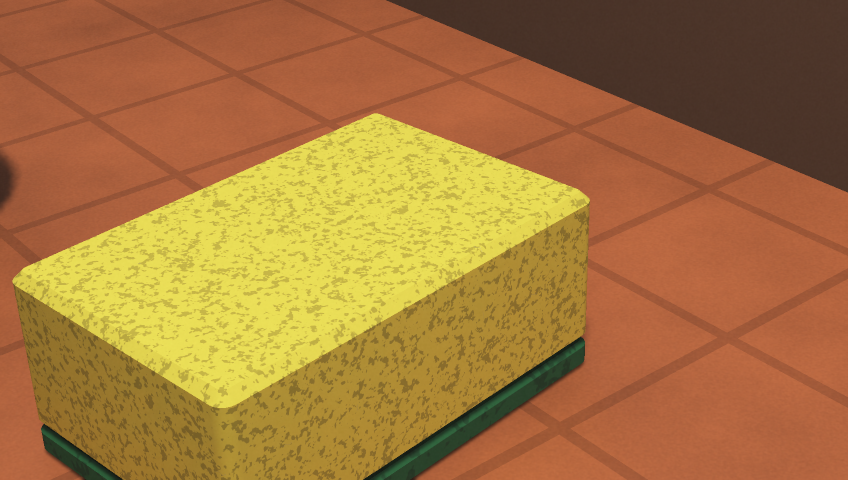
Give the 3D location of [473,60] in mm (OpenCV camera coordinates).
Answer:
(15, -56, 450)

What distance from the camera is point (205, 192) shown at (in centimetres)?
28.8

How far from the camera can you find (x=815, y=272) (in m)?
0.33

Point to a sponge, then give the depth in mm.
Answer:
[310,315], 246 mm

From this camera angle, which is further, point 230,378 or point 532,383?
point 532,383

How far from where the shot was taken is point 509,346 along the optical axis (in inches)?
11.00

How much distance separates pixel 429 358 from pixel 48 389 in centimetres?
7.1

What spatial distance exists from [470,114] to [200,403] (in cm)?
20.1

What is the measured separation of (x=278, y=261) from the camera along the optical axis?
26.3 centimetres

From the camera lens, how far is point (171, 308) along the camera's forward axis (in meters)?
0.25

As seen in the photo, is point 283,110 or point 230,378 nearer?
point 230,378

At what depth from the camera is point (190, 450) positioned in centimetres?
23.8

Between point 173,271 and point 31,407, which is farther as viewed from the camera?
point 31,407

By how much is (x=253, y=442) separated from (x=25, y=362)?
0.10 m

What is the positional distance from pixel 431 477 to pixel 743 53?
406mm

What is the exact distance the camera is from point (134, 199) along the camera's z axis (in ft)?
1.23

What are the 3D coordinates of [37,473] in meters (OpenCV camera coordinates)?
(-0.074, 0.044, 0.276)

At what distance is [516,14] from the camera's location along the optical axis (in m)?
0.74
